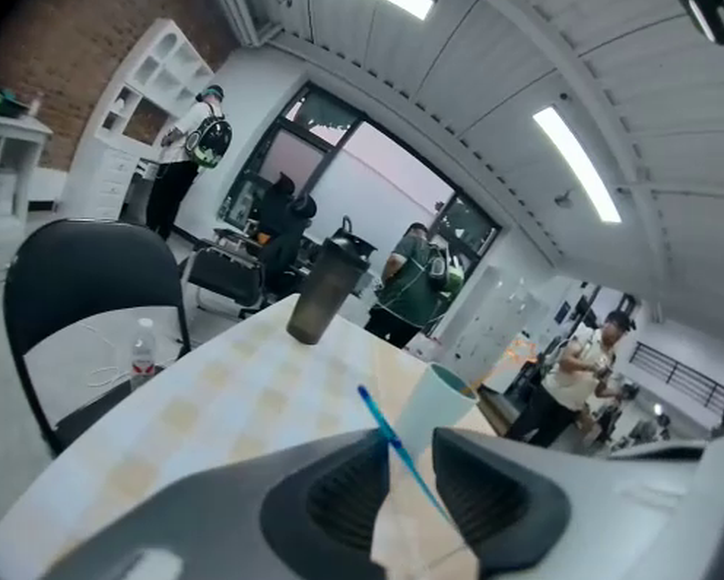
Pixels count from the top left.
nearer the camera, the cup at <437, 399> or the surface at <279, 338>	The cup at <437, 399>.
the surface at <263, 406> distance from the surface at <381, 167>	3.169 metres.
the surface at <316, 365> depth value	0.351 metres.
camera-to-surface at <346, 348> distance	0.475 metres.
